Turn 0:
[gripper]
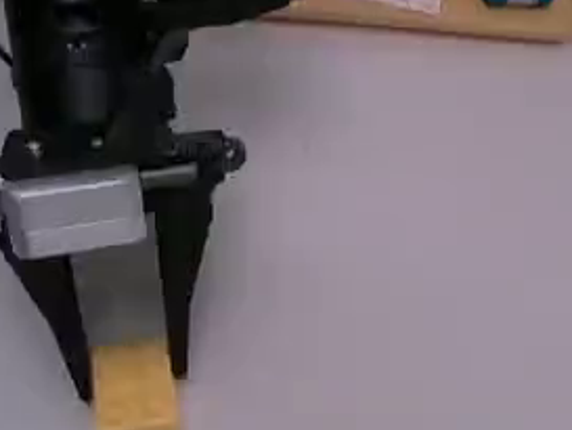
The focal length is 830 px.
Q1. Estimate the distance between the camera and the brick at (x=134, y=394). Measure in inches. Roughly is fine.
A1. 14 inches

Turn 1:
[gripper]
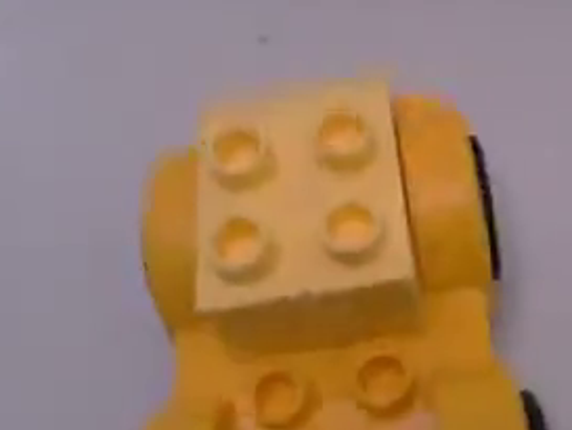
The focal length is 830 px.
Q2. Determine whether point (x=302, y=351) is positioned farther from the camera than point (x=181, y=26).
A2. no

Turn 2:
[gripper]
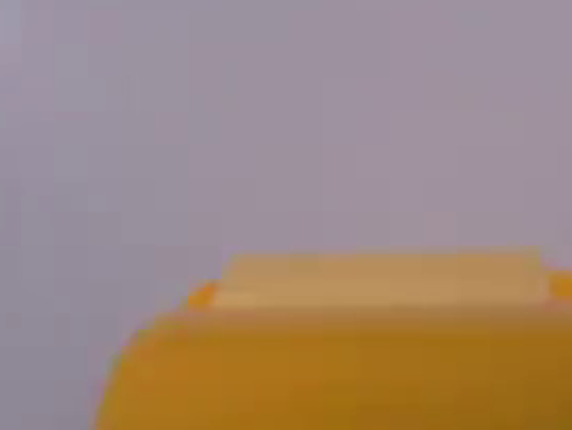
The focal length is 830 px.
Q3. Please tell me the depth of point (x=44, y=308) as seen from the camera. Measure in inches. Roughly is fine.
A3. 5 inches

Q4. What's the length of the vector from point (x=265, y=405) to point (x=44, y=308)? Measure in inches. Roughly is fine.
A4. 3 inches

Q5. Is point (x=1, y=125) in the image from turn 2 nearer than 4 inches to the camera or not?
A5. no

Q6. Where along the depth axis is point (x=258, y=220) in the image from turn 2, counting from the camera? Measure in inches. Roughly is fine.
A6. 5 inches

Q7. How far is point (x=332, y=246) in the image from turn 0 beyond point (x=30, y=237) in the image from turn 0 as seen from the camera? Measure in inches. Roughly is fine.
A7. 5 inches

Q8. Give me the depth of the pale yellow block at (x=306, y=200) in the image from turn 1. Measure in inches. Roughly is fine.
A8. 5 inches

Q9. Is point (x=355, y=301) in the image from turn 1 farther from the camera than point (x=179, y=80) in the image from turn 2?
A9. no

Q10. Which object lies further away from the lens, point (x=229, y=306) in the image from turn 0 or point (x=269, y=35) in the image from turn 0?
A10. point (x=269, y=35) in the image from turn 0

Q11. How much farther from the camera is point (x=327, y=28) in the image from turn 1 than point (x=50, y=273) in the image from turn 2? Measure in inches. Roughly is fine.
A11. 2 inches

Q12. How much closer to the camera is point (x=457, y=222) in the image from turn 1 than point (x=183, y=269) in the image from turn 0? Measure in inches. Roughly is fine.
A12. 8 inches

